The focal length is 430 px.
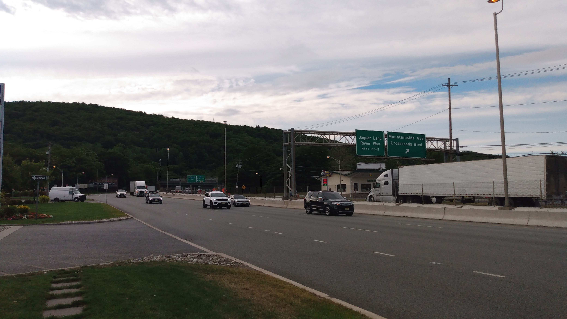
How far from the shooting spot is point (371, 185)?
56188 millimetres

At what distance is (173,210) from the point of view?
3819cm

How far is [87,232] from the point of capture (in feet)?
59.8

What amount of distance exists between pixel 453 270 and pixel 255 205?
141 feet

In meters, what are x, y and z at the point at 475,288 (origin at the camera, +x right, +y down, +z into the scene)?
(3.46, 2.33, 7.68)

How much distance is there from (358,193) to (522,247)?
53.0 m

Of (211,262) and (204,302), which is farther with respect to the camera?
(211,262)

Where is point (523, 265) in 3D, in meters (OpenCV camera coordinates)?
(5.49, 2.42, 9.73)

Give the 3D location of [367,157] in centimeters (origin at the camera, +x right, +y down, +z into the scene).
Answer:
(843, -24, 4281)

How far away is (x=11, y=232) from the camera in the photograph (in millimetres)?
18062

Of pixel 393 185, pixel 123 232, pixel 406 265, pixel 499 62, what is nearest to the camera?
pixel 406 265

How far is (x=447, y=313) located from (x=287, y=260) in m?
5.25

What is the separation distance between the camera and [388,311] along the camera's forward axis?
255 inches

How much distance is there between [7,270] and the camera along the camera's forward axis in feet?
30.9

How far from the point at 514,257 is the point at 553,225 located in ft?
35.6

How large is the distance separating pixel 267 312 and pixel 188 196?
236 ft

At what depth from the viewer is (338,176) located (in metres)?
78.6

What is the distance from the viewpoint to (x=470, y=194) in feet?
110

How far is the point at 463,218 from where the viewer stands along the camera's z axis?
78.4 feet

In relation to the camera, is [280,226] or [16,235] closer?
[16,235]

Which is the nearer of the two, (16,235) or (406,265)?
(406,265)

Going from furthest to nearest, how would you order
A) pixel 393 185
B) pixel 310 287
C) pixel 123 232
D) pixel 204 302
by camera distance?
1. pixel 393 185
2. pixel 123 232
3. pixel 310 287
4. pixel 204 302

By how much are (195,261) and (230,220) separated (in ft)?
49.6
